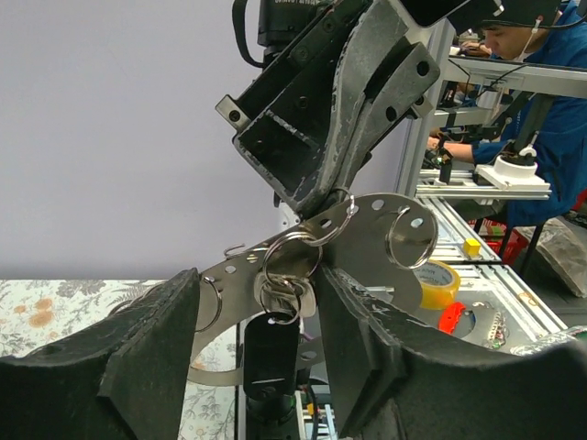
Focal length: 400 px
Question: Find which of the spot at (391,394) and the spot at (228,204) lies farther from the camera.
A) the spot at (228,204)
B) the spot at (391,394)
Answer: A) the spot at (228,204)

Question: What's the z-distance of the spot at (42,286) from the camera?
A) 72.1 cm
B) 39.8 cm
Answer: A) 72.1 cm

Question: Figure out the depth difference between the spot at (162,66) and the closer spot at (271,104)
A) 20.8 cm
B) 41.2 cm
C) 81.5 cm
Answer: B) 41.2 cm

Question: What distance separates the spot at (306,254) from the camera?
A) 13.7 cm
B) 27.7 cm
C) 112.6 cm
D) 55.9 cm
Answer: A) 13.7 cm

Question: The spot at (117,140) is less than 40 cm from camera, true?
A) Yes
B) No
Answer: B) No

Question: Measure the spot at (391,394) to the spot at (306,254), straight line.
A) 3.7 cm
B) 7.5 cm
Answer: B) 7.5 cm

